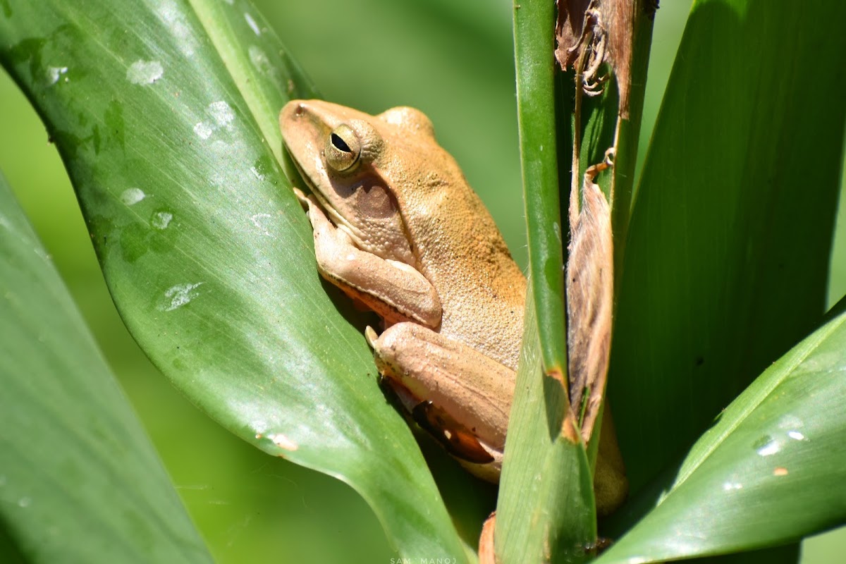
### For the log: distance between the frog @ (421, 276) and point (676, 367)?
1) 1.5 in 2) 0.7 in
1

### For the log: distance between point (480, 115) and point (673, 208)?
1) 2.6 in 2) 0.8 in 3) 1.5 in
1

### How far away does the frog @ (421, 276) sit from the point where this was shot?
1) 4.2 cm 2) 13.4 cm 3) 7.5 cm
2

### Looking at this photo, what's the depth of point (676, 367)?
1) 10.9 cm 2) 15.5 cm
1

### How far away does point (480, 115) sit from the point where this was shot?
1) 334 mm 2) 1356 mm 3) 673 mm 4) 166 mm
4

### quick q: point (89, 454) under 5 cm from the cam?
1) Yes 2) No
2

